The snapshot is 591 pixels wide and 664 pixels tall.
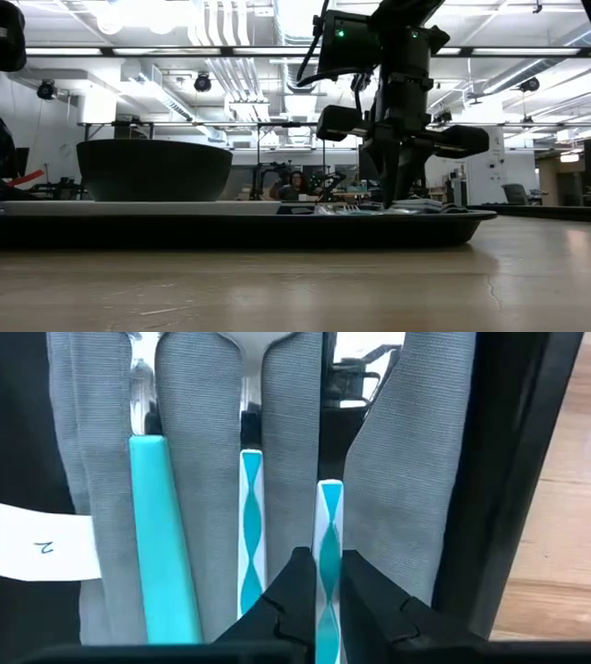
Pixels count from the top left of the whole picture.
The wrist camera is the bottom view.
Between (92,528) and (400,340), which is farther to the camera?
(92,528)

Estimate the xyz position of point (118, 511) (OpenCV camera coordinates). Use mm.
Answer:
(-62, 5, 129)

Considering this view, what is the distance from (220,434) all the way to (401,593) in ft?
0.244

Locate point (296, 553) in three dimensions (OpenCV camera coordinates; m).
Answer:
(0.000, 0.015, 0.103)

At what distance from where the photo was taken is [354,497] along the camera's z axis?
119 millimetres

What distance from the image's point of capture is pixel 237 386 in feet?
0.371

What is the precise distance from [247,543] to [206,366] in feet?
0.188

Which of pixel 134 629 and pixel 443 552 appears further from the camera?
pixel 134 629

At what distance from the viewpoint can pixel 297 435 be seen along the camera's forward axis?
0.116m

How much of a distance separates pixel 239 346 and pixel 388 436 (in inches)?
2.00

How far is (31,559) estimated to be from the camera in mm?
127

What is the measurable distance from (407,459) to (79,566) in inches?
4.69

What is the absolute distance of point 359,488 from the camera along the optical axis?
11.7 centimetres

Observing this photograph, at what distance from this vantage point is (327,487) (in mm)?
112

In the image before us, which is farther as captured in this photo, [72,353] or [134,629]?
[134,629]

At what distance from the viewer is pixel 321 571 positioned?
0.344ft

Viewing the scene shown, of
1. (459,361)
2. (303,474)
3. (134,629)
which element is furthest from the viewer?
(134,629)

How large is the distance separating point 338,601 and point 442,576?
4.4 cm

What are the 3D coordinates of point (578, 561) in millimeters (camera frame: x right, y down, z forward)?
(96, 22, 124)

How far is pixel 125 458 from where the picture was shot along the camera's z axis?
4.90 inches

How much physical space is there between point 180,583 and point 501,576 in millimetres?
106

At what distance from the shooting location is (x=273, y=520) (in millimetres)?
128

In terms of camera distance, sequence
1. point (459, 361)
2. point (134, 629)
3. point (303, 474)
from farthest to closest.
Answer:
point (134, 629) → point (303, 474) → point (459, 361)
